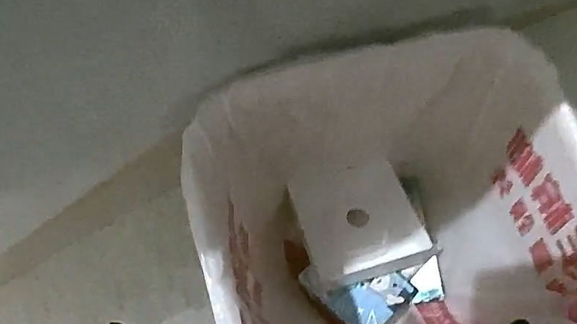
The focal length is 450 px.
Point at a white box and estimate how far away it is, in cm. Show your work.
Location: (360, 226)
Edges: (303, 235), (409, 201)
Size in pixels = √((409 - 303)² + (235 - 201)²) = 111 px
Physical size ≈ 9.7 cm
Depth = focal length × physical size / size in pixels = 450 × 9.7 / 111 = 39.3 cm
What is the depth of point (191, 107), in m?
0.217
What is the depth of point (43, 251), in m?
0.406
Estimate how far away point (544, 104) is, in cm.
25.7
